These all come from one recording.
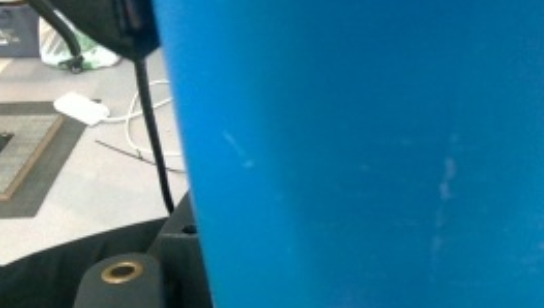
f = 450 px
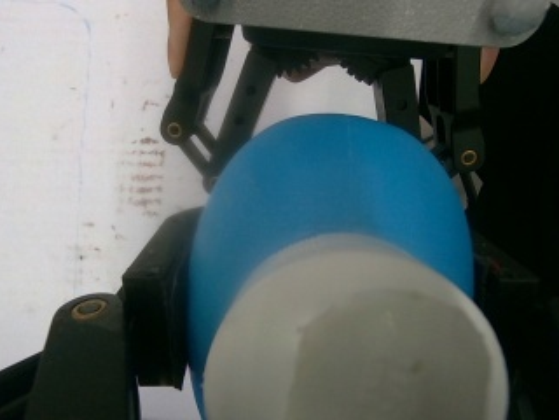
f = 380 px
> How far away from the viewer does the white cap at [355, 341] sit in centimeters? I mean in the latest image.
about 5 cm
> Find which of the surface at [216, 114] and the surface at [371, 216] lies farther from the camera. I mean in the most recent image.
the surface at [216, 114]
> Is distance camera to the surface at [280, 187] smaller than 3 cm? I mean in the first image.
no
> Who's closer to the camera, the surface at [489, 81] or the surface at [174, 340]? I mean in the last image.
the surface at [174, 340]
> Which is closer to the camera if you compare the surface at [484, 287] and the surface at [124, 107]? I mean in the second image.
the surface at [484, 287]
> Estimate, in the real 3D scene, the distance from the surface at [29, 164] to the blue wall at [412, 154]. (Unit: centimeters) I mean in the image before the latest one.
about 169 cm
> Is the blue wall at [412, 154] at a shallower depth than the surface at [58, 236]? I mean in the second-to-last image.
yes
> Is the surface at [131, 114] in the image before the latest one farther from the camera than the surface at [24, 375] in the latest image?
yes
